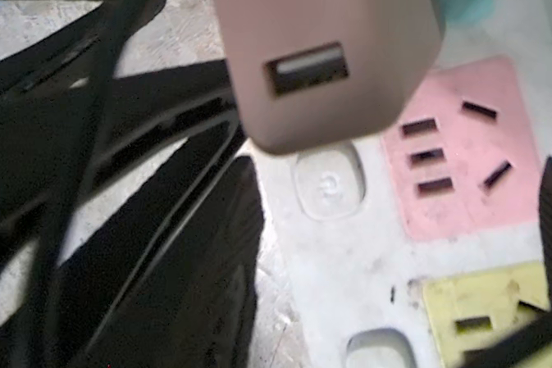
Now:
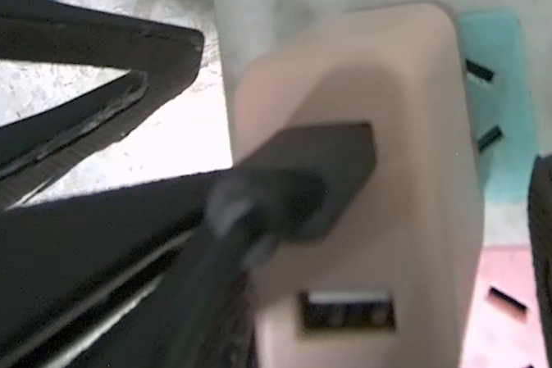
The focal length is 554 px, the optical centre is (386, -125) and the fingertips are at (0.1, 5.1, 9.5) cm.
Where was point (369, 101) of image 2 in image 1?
out of view
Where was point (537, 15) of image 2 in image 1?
out of view
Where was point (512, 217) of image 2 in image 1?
[473, 38]
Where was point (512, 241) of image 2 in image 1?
[475, 58]
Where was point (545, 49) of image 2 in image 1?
out of view
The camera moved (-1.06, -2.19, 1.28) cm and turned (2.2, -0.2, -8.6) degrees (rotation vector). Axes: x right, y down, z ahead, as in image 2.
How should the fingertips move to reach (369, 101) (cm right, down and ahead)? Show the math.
Same point in image 1: out of view, so can't triangulate
Depth by eye ≈ 6.8 cm
Right of the camera ≈ -0.2 cm
Down from the camera ≈ 2.6 cm
Offset = (right, down, depth) - fingertips = (-0.2, 2.6, 6.8) - (0.1, 5.1, 9.5) = (-0.3, -2.5, -2.7) cm
Between the fingers? no
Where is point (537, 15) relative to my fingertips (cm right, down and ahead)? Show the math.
Same point in image 1: out of view, so can't triangulate
Depth by eye ≈ 10.9 cm
Right of the camera ≈ 3.0 cm
Down from the camera ≈ 2.6 cm
Offset = (right, down, depth) - fingertips = (3.0, 2.6, 10.9) - (0.1, 5.1, 9.5) = (2.9, -2.5, 1.4) cm
Between the fingers? no
